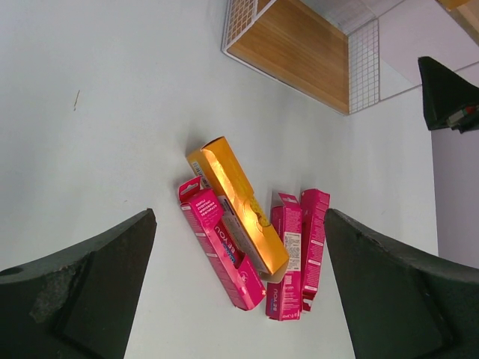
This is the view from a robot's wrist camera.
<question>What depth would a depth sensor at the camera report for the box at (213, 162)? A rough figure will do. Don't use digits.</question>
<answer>Three hundred fifty millimetres</answer>
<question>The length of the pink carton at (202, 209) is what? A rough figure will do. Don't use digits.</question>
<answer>One hundred seventy-nine millimetres</answer>
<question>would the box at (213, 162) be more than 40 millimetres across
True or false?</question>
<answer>True</answer>
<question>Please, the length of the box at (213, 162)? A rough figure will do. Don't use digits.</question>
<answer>Two hundred one millimetres</answer>
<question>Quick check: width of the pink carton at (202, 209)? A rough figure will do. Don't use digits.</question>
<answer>Thirty-eight millimetres</answer>
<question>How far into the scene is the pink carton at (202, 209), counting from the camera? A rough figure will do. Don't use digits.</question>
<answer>Three hundred forty-nine millimetres</answer>
